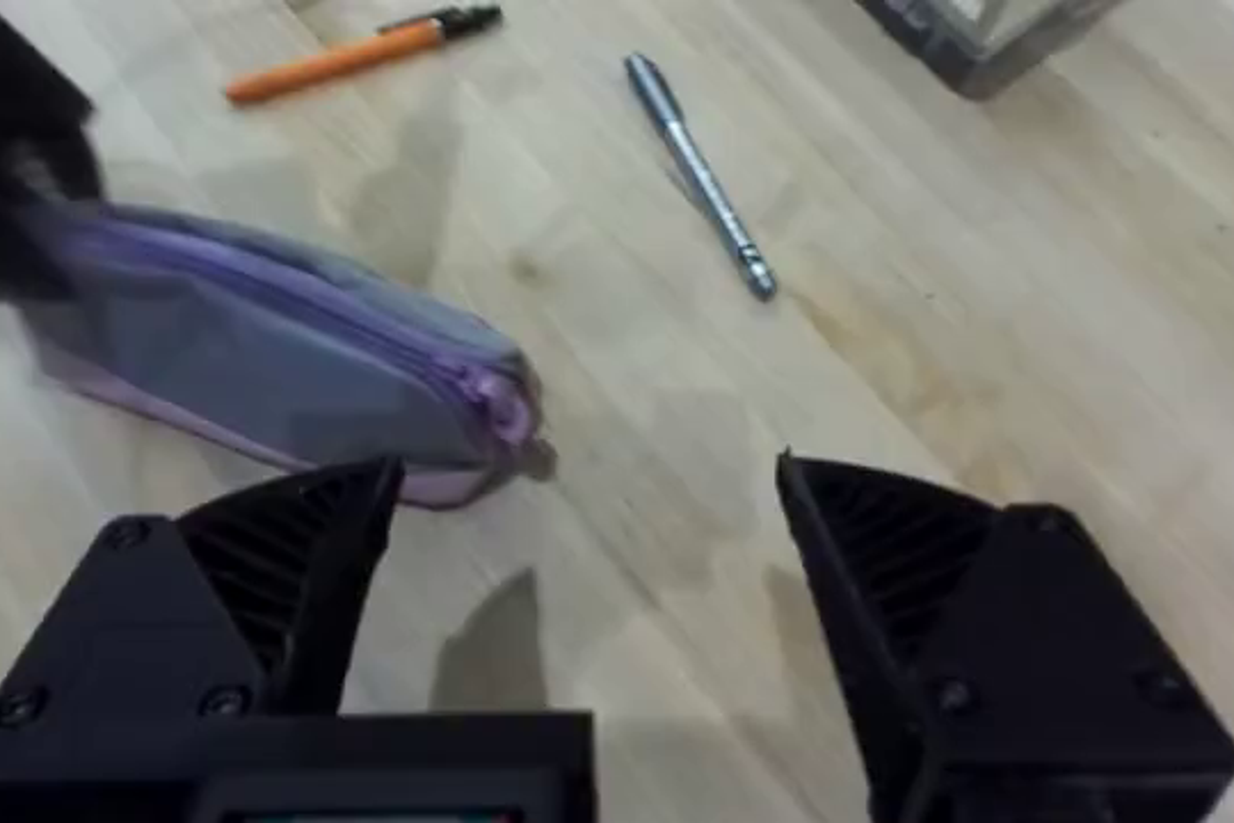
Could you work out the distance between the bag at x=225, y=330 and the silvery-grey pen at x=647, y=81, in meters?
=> Approximately 0.233 m
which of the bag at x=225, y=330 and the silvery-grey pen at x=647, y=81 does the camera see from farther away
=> The silvery-grey pen
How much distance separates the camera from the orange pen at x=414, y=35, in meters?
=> Approximately 0.427 m
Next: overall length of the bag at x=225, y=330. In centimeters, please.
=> Approximately 18.5 cm
